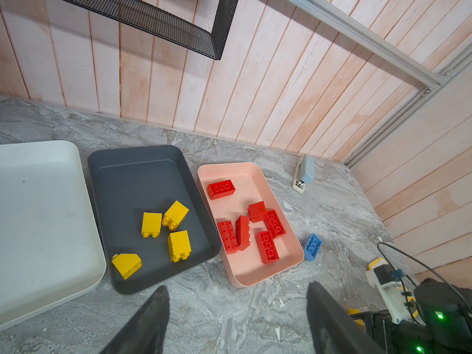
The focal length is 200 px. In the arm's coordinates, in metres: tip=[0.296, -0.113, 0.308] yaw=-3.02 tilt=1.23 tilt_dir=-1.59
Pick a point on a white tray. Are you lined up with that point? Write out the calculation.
White tray: at (18, 196)
Spot straight below the gripper: (161, 353)
Error right in the image ≈ -0.276 m
Error up in the image ≈ 0.188 m
Image right, in the arm's axes = (cos(yaw), sin(yaw)) = (cos(-3.02), sin(-3.02)) = (-0.993, -0.121)
Image up, in the arm's axes = (-sin(yaw), cos(yaw)) = (0.121, -0.993)
Move = error right × image right + error up × image up = -0.276 × (-0.993, -0.121) + 0.188 × (0.121, -0.993) = (0.297, -0.153) m
New position = tip + move = (0.296, -0.113) + (0.297, -0.153) = (0.593, -0.266) m
Length of the move = √(0.297² + (-0.153)²) = 0.334 m
Lined up (within 0.02 m)? 0.334 ≥ 0.02, so no
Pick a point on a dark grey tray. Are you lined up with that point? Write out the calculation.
Dark grey tray: at (130, 177)
Spot straight below the gripper: (161, 353)
Error right in the image ≈ -0.131 m
Error up in the image ≈ 0.277 m
Image right, in the arm's axes = (cos(yaw), sin(yaw)) = (cos(-3.02), sin(-3.02)) = (-0.993, -0.121)
Image up, in the arm's axes = (-sin(yaw), cos(yaw)) = (0.121, -0.993)
Move = error right × image right + error up × image up = -0.131 × (-0.993, -0.121) + 0.277 × (0.121, -0.993) = (0.164, -0.259) m
New position = tip + move = (0.296, -0.113) + (0.164, -0.259) = (0.460, -0.372) m
Length of the move = √(0.164² + (-0.259)²) = 0.307 m
Lined up (within 0.02 m)? 0.307 ≥ 0.02, so no
